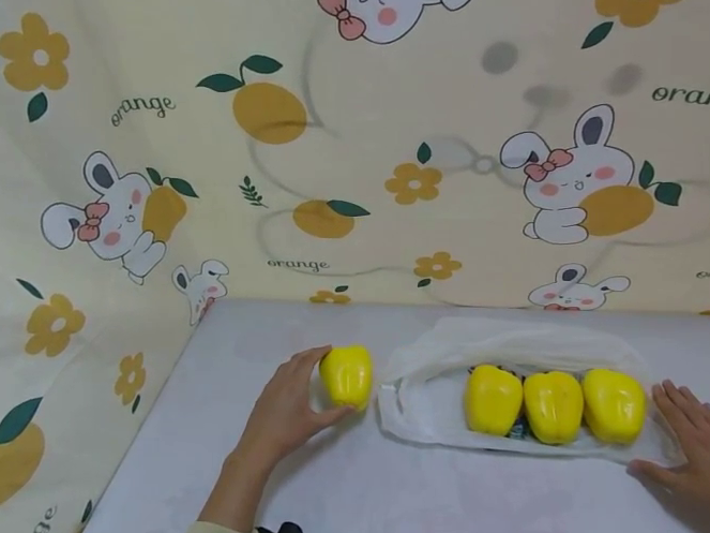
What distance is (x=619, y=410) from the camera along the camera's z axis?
622mm

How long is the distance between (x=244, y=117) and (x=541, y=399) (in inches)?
20.45

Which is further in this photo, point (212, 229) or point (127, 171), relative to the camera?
point (212, 229)

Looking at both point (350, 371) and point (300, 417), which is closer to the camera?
point (300, 417)

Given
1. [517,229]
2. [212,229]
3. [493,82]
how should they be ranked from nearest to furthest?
[493,82] < [517,229] < [212,229]

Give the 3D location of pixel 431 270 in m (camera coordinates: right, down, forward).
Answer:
(0.117, 0.005, 0.780)

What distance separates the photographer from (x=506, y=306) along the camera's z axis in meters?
0.847

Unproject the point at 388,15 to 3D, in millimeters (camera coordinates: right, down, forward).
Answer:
(31, -258, 453)

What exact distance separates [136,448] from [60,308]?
31.2cm

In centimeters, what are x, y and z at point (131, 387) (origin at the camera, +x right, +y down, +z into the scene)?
(-29.3, 17.4, 70.3)

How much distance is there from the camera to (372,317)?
0.883 meters

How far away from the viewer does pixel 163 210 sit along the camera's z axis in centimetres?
71.7

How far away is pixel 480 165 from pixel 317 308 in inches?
17.38

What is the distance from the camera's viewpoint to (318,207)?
0.686m

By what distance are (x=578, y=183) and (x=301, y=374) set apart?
0.422m

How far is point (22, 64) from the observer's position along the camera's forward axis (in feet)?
1.499

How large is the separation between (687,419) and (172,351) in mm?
704

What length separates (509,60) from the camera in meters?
0.485

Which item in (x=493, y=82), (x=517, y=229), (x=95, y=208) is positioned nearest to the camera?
(x=493, y=82)

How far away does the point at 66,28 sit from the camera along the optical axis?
1.568 ft

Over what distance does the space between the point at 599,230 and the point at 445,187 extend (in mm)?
215

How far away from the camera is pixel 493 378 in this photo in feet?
2.190
